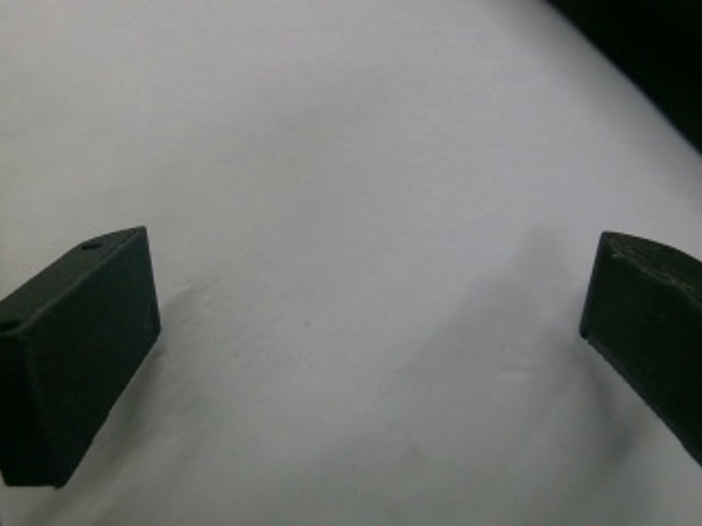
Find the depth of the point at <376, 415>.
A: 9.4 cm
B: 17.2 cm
A: 9.4 cm
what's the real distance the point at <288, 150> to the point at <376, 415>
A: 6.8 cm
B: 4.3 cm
A: 6.8 cm
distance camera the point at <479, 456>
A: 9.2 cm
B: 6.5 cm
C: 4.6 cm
A: 9.2 cm
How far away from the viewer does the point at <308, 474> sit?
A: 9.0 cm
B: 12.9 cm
A: 9.0 cm
